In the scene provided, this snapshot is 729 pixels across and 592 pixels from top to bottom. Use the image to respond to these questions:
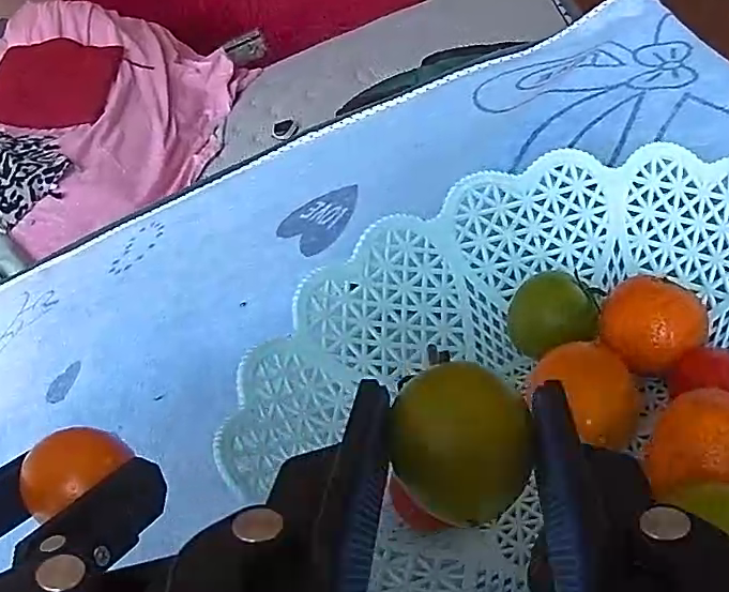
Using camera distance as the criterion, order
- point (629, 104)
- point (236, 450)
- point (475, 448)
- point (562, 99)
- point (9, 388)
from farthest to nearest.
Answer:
1. point (9, 388)
2. point (562, 99)
3. point (629, 104)
4. point (236, 450)
5. point (475, 448)

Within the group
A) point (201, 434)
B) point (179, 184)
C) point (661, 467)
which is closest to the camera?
point (661, 467)

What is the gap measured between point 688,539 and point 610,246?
0.657 ft

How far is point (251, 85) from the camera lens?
223.9 cm

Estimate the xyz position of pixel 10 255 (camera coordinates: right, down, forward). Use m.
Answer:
(-0.690, -0.063, 1.144)

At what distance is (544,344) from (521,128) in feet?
0.625

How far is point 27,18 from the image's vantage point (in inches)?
78.33

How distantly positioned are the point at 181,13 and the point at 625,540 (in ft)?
11.121

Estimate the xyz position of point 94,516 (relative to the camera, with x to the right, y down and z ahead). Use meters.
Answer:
(-0.069, 0.056, 0.150)

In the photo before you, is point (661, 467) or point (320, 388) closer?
point (661, 467)

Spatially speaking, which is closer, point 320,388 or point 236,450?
point 236,450

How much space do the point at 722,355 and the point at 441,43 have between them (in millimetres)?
1671

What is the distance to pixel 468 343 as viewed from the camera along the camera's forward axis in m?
0.271

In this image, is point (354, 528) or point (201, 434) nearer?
point (354, 528)

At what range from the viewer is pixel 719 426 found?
0.508ft

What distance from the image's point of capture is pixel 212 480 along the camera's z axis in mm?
300

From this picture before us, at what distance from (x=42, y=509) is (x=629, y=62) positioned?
1.393 feet

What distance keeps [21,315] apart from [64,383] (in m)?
0.171

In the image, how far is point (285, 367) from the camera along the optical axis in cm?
24.7

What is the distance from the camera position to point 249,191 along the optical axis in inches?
21.39

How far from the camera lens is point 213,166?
1.704 m

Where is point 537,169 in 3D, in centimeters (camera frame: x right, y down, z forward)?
(7.3, -5.3, 26.8)

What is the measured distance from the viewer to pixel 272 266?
0.418 meters
